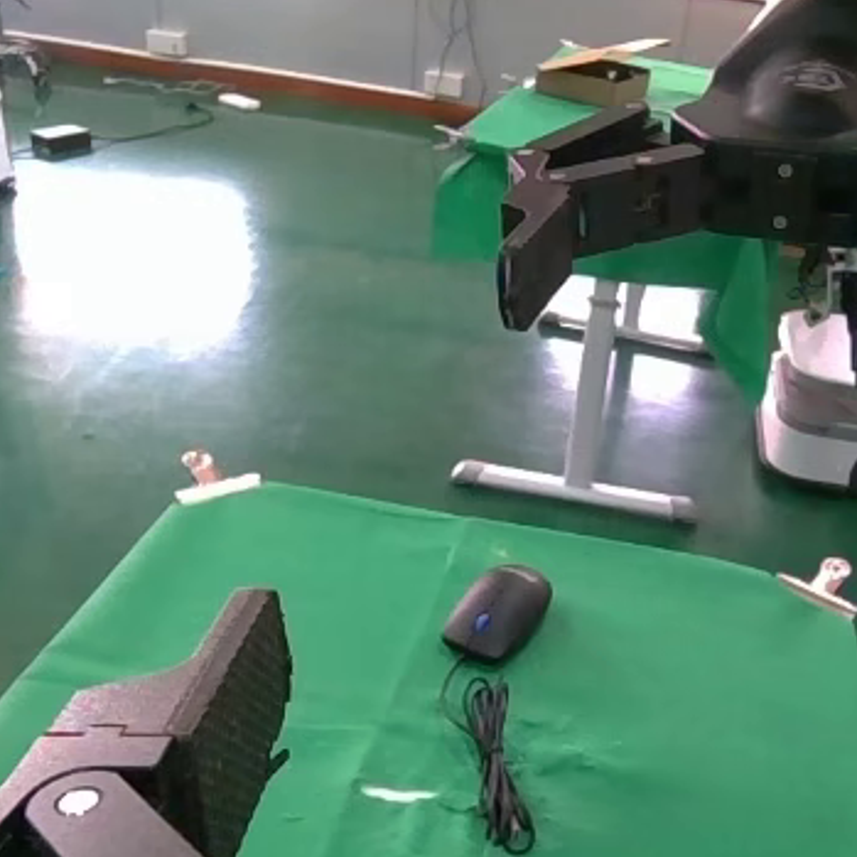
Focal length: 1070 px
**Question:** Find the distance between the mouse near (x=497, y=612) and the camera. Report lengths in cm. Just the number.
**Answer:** 81.0

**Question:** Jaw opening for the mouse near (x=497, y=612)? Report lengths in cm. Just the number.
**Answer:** 6.3

